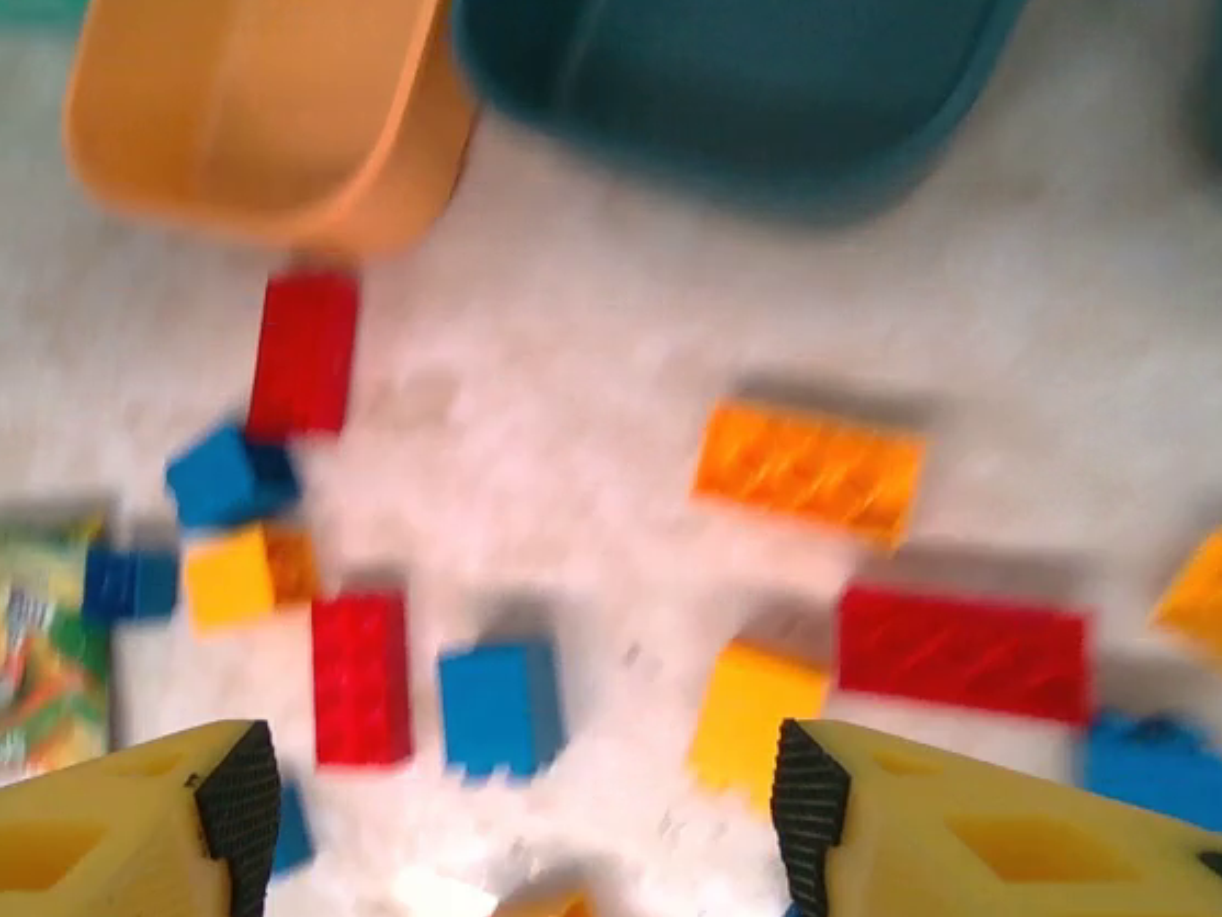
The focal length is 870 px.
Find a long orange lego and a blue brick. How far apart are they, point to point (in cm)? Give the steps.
Long orange lego: pixel (793, 461), depth ≈ 26.2 cm
Blue brick: pixel (501, 700), depth ≈ 27.7 cm
Gap across the image ≈ 11.8 cm
Depth gap = 27.7 - 26.2 = 1.5 cm
Total distance = √(gap across the image² + depth gap²) = √(11.8² + 1.5²) = 11.9 cm
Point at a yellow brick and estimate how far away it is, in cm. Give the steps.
Position in the image: (757, 689)
Opposite edges: (733, 786), (778, 655)
Size in pixels = √((778 - 733)² + (786 - 655)²) = 139 px
Physical size ≈ 4.0 cm
Distance from the camera = focal length × physical size / size in pixels = 870 × 4.0 / 139 = 25.0 cm
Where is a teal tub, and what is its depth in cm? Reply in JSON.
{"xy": [782, 55], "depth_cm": 29.6}
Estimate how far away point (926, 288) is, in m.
0.273
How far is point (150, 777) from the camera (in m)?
0.076
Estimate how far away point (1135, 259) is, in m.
0.251
